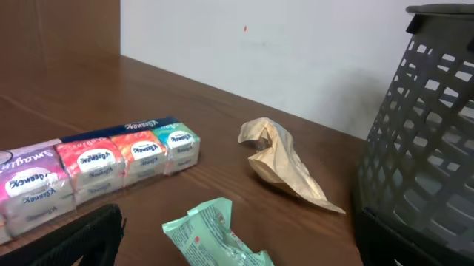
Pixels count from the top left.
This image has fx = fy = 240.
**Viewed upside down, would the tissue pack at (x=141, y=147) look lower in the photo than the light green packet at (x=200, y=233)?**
yes

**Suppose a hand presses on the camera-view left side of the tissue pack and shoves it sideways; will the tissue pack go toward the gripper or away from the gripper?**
toward the gripper

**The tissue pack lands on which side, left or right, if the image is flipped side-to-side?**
right

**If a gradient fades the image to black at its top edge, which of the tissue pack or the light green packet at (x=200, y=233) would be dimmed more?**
the tissue pack

